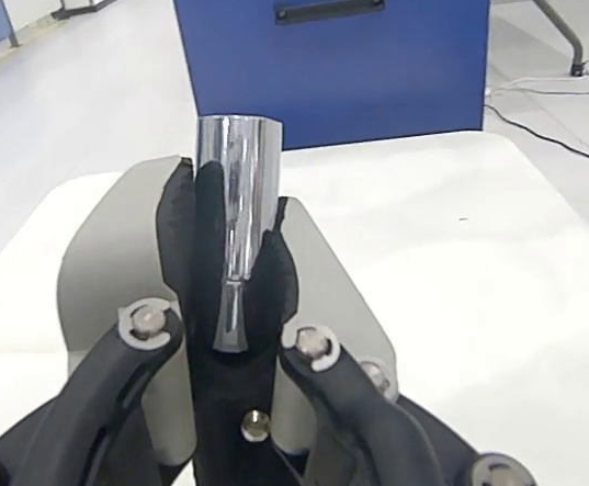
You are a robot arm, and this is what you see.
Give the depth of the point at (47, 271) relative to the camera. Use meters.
about 0.517 m

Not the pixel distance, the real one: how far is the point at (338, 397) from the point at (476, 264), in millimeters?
about 406 mm

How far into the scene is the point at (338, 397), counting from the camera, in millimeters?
about 80 mm

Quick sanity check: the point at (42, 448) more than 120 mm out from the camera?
no

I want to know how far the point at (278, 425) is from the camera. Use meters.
about 0.091 m

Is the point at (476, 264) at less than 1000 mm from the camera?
yes

